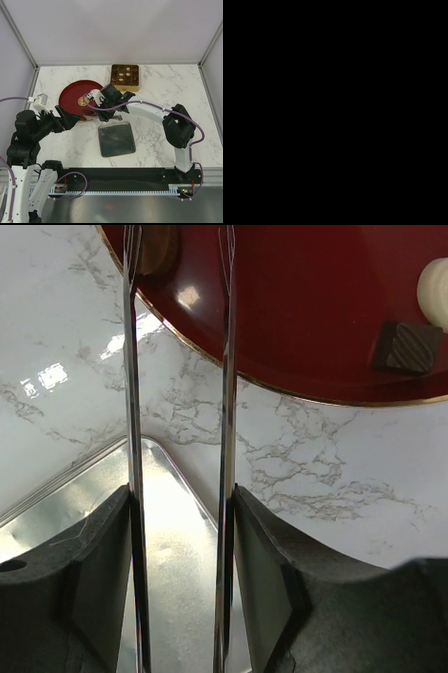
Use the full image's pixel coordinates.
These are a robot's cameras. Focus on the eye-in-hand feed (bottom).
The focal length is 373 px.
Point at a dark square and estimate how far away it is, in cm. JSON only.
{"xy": [406, 346], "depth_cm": 18.5}
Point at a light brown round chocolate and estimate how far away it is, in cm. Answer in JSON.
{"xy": [161, 245], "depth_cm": 18.6}
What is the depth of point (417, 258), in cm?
19.0
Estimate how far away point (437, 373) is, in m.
0.196
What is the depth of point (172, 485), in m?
0.232
